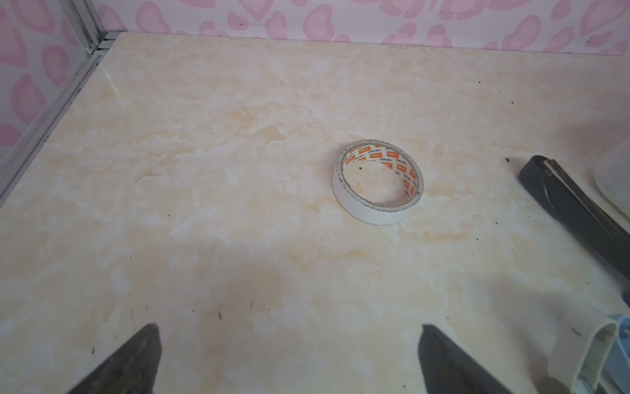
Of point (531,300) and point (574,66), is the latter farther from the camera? Yep
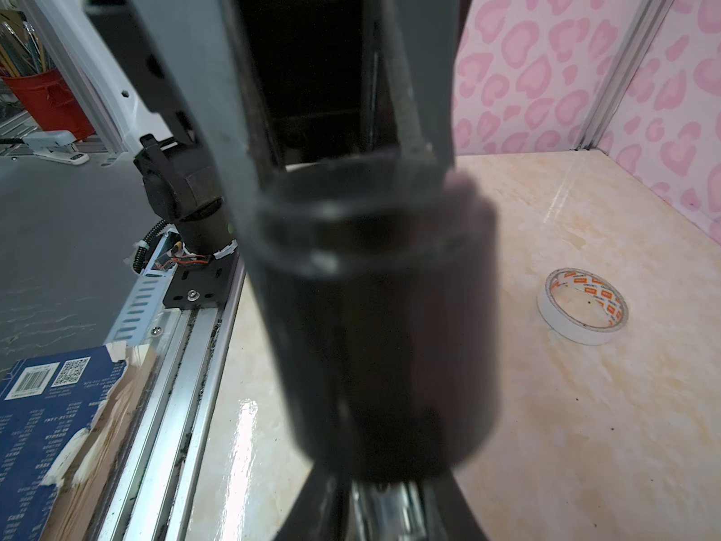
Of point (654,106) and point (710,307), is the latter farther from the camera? Nope
